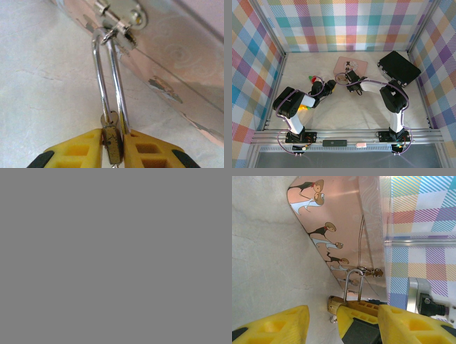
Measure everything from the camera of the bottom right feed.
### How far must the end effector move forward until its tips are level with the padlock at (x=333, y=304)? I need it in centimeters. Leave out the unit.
9.0

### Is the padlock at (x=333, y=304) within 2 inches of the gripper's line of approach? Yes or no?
no

